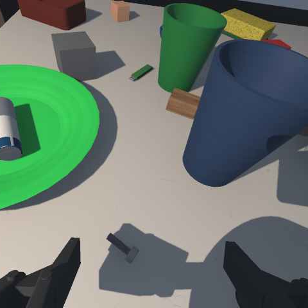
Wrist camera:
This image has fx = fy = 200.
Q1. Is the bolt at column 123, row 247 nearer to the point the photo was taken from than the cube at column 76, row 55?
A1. yep

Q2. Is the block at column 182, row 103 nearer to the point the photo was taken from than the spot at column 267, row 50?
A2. nope

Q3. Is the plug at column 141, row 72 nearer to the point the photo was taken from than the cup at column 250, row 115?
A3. nope

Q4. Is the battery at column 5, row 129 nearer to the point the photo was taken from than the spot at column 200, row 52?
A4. yep

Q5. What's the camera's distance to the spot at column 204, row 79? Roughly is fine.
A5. 33 centimetres.

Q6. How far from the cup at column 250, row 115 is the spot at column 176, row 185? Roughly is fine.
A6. I'd say 10 centimetres.

